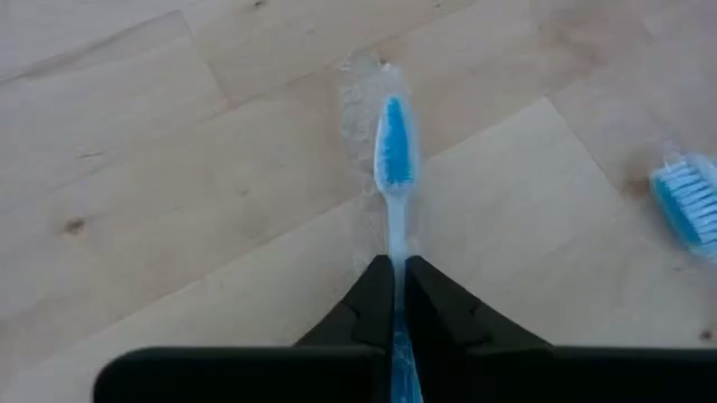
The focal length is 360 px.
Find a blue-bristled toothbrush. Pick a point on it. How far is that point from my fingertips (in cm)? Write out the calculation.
Where the fingertips would meet: at (395, 268), depth ~ 11.0 cm
Blue-bristled toothbrush: at (683, 183), depth ~ 10.5 cm
Ahead = object depth - fingertip depth = 10.5 - 11.0 = -0.5 cm
Right of the fingertips ~ 8.4 cm
Down from the fingertips ~ -2.5 cm
Straight-line distance = sqrt(ahead**2 + right**2 + down**2) = sqrt((-0.5)**2 + 8.4**2 + (-2.5)**2) = 8.8 cm
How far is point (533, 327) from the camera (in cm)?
10.1
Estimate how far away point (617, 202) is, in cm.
10.7
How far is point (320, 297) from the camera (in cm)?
10.0
